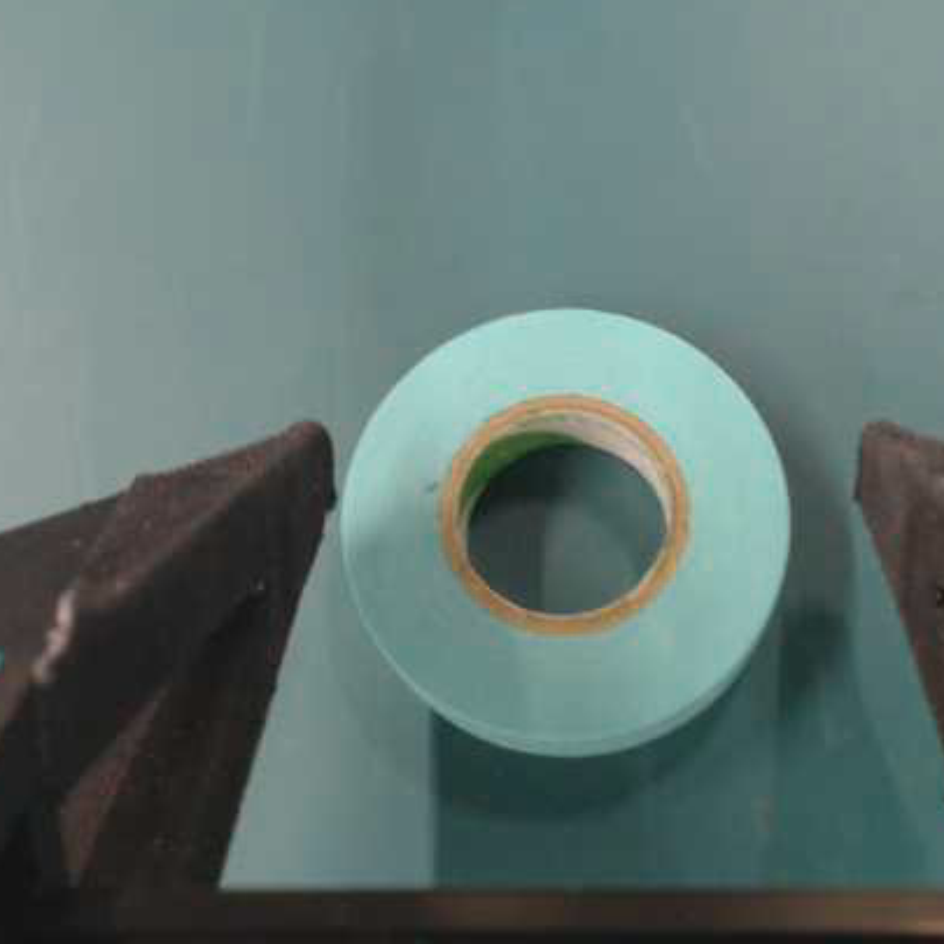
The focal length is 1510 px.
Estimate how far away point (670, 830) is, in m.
0.177
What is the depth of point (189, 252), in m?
0.208
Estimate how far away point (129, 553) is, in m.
0.108
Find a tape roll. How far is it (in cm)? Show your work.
Location: (597, 681)
Edges: (409, 371), (724, 685)
Apparent span = √((724 − 409)² + (685 − 371)²) = 445 px
True span ≈ 5.4 cm
Distance = focal length × true span / apparent span = 1510 × 5.4 / 445 = 18.3 cm
